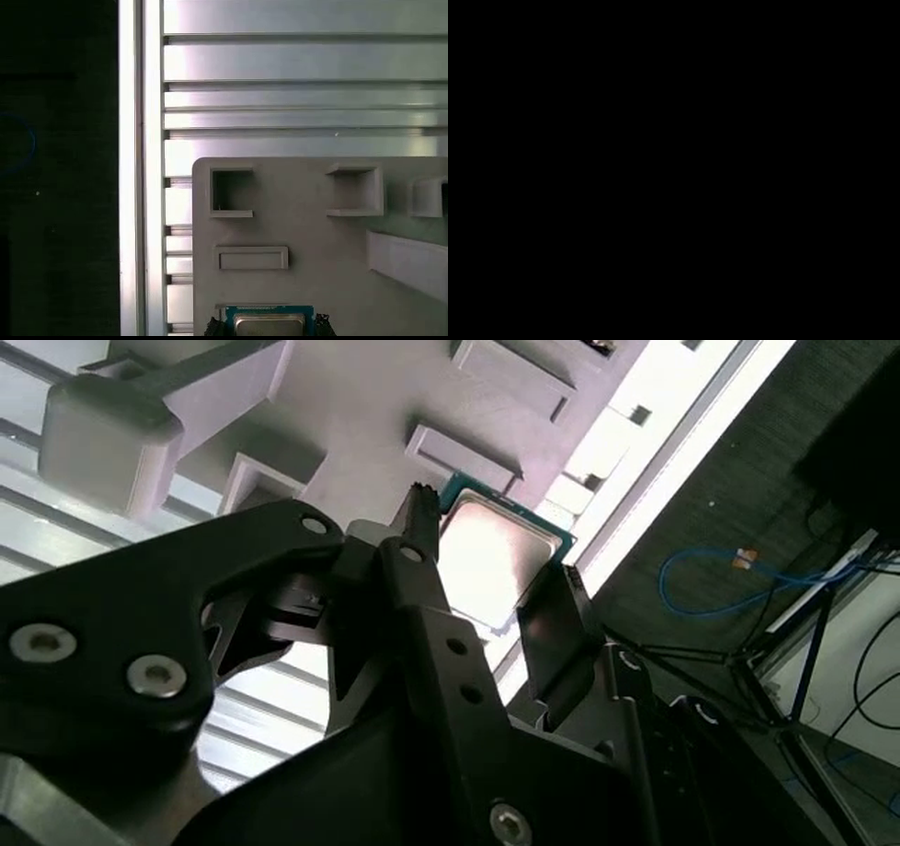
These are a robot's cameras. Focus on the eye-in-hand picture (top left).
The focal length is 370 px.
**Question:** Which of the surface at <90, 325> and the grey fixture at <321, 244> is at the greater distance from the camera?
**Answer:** The surface at <90, 325>, by depth.

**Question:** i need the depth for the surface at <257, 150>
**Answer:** The camera is 30.4 centimeters from the surface at <257, 150>.

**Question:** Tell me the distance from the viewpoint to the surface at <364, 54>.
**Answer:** 30.8 centimeters or so.

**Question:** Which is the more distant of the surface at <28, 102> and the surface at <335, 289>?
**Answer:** The surface at <28, 102> is further away.

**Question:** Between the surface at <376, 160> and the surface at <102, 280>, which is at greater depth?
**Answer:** Probably the surface at <102, 280>.

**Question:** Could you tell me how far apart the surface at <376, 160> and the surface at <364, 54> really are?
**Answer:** ~9.2 centimeters

